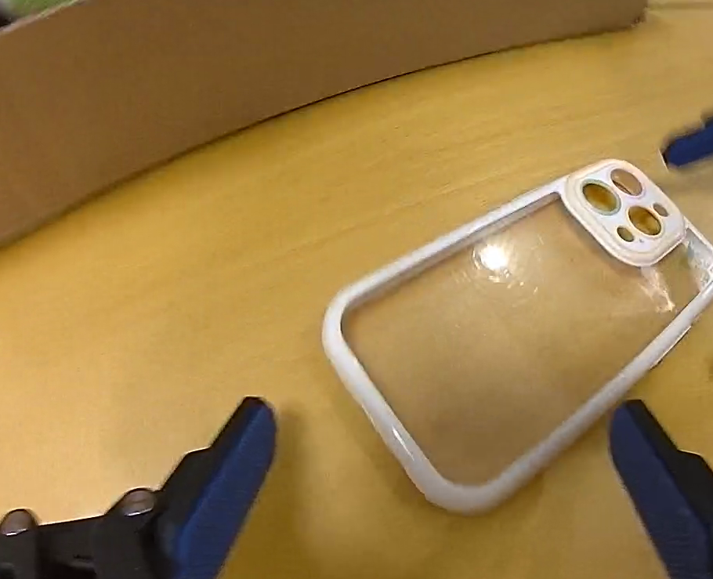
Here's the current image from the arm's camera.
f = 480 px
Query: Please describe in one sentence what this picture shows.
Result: A clear phone case with a white frame lies on a wooden surface in front of a brown cardboard box, with dark blue gripper fingers visible at the edges of the view.
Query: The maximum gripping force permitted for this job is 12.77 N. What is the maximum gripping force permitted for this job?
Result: 12.77 N
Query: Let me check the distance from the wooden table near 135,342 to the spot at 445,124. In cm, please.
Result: 15.3 cm
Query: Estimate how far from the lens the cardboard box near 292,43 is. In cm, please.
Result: 17.4 cm
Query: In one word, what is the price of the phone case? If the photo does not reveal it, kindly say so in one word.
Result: Unknown
